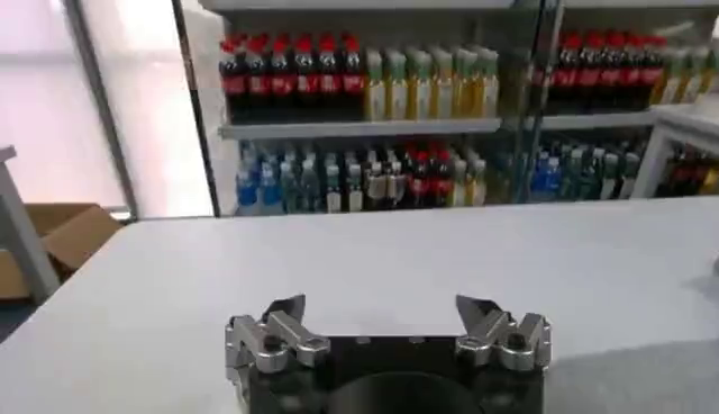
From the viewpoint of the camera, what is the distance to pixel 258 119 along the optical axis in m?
1.144

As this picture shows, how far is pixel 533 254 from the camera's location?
384mm

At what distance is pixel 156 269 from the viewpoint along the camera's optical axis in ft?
1.211

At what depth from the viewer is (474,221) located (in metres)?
0.448

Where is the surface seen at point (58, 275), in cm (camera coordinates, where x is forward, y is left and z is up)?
(150.7, 123.7, -25.9)

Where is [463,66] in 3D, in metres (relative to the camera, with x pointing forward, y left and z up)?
(1.142, -0.318, 0.447)

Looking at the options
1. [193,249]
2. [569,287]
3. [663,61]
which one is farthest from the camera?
[663,61]

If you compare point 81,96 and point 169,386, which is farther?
point 81,96

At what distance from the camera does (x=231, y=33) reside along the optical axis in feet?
4.336

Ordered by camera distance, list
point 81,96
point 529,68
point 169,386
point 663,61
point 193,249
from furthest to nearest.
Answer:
point 81,96 → point 663,61 → point 529,68 → point 193,249 → point 169,386

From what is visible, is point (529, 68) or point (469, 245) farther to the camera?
point (529, 68)

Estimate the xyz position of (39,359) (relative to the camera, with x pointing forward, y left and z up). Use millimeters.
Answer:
(271, 236, -108)

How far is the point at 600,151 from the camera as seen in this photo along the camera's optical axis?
128.5 cm

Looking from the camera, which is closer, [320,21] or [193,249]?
[193,249]

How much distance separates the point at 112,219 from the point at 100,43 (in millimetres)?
773

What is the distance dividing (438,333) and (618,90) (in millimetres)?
1318

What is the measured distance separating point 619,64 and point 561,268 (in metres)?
1.160

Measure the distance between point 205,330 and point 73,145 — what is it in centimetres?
192.0

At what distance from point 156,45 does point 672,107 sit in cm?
186.7

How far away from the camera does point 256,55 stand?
1.084 metres

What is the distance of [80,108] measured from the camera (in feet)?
5.421

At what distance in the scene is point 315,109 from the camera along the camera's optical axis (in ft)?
3.810

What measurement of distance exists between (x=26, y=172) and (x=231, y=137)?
1.352 meters
